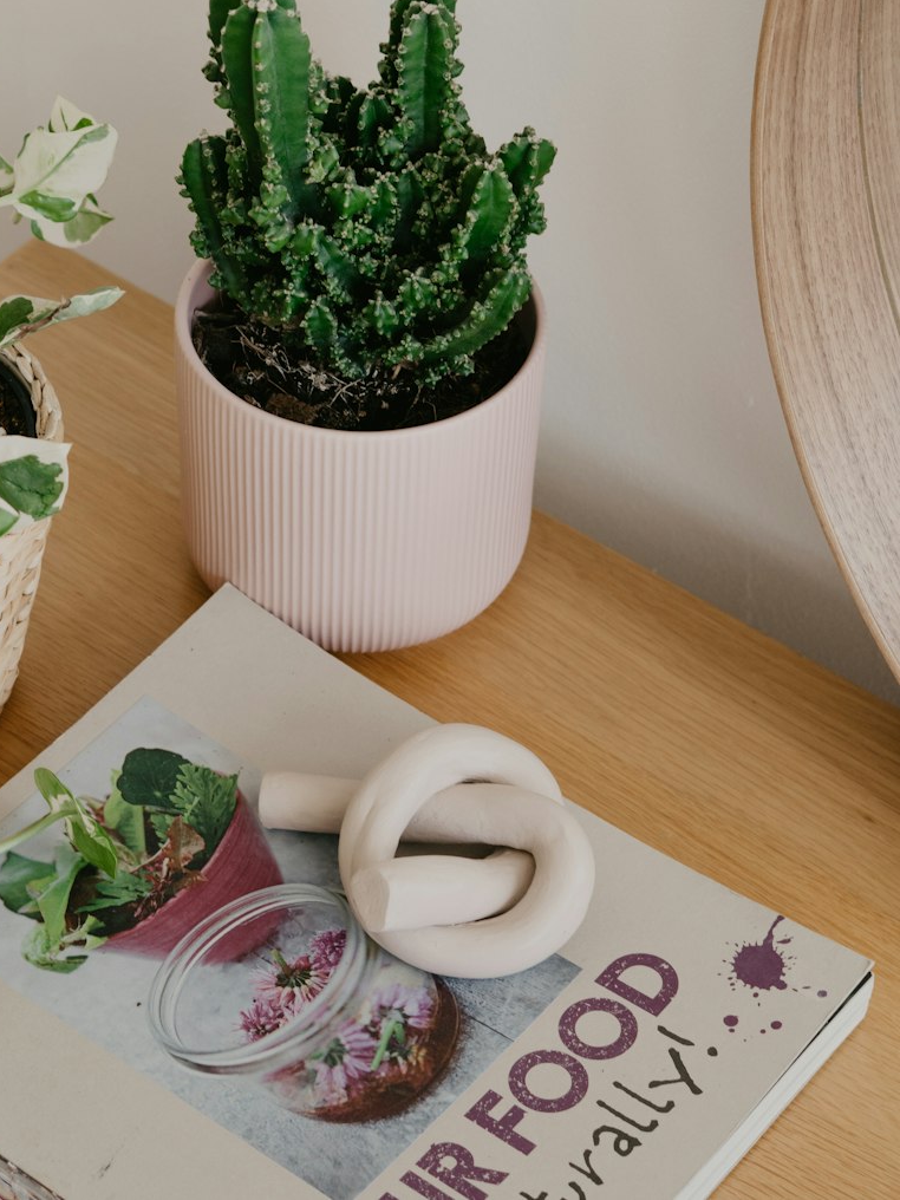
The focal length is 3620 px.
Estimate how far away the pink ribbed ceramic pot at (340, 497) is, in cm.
124.8
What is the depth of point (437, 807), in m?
1.165
